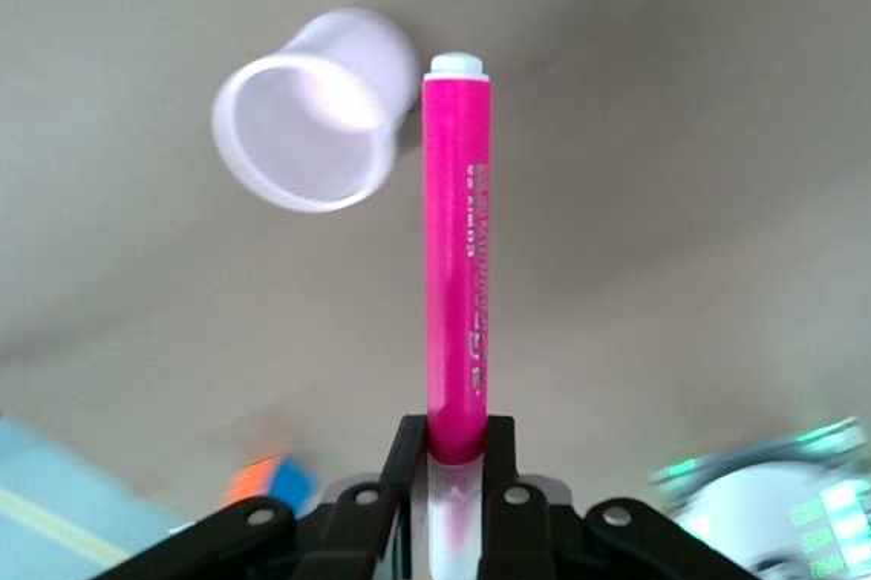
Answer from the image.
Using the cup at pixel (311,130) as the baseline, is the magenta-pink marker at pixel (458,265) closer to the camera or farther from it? closer
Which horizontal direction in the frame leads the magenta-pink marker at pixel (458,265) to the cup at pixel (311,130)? left
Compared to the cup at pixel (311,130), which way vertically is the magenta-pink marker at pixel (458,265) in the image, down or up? down
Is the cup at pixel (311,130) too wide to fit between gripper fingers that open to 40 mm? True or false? true
